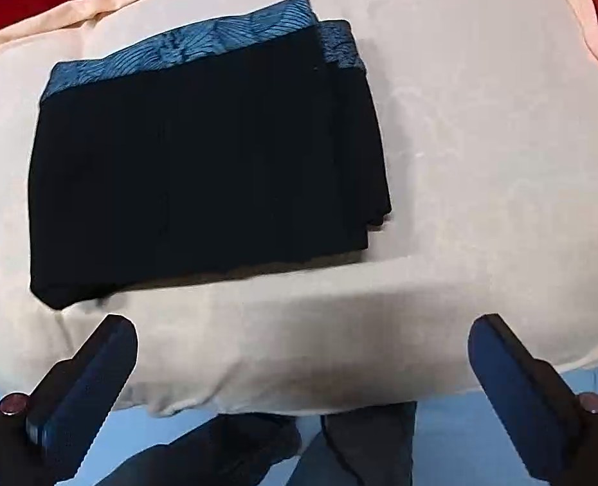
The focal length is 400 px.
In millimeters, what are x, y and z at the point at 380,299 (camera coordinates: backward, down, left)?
(-307, 45, -64)

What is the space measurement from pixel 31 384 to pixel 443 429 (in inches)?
32.33

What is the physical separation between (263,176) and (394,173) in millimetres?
115

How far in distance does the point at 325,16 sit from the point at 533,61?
21.2 cm

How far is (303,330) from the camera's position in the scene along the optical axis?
0.317m

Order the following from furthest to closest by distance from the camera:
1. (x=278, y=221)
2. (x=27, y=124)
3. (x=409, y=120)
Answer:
(x=27, y=124), (x=409, y=120), (x=278, y=221)

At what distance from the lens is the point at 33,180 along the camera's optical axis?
0.931 feet

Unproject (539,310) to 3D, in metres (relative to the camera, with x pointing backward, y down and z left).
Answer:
(-0.288, 0.062, -0.202)

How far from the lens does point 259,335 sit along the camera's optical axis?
323mm

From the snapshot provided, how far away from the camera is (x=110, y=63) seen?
27.5cm

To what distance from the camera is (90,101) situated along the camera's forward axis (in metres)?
0.276

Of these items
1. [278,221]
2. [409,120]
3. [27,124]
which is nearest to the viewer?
[278,221]

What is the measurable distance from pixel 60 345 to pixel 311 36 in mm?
394

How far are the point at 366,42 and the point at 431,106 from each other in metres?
0.091

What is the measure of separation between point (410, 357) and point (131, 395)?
282 millimetres

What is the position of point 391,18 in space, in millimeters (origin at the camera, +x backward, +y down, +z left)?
(-334, -216, -91)

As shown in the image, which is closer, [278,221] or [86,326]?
[278,221]

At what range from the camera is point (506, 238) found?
0.292 meters

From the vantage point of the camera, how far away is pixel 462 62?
0.314 metres

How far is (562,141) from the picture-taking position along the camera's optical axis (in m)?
0.288

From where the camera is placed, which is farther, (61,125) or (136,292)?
(136,292)

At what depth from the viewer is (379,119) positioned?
316mm

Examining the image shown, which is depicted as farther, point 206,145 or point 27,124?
point 27,124
